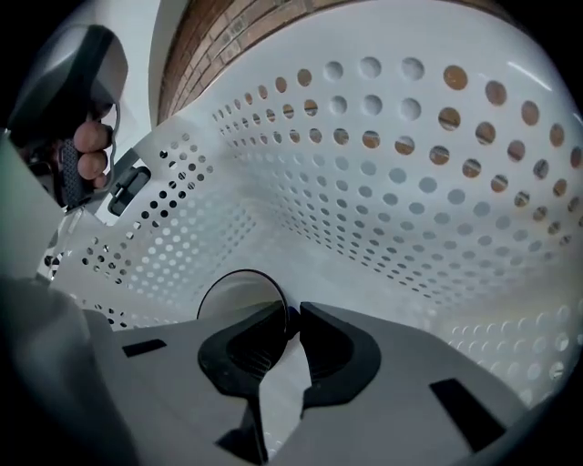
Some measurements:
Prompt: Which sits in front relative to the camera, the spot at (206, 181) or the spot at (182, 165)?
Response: The spot at (182, 165)

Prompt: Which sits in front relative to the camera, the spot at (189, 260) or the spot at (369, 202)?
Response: The spot at (369, 202)

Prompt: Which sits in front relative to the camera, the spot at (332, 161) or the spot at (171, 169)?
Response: The spot at (332, 161)

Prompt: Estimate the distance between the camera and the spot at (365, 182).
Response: 7.5 cm

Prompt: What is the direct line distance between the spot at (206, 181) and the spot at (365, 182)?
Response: 17.5 cm

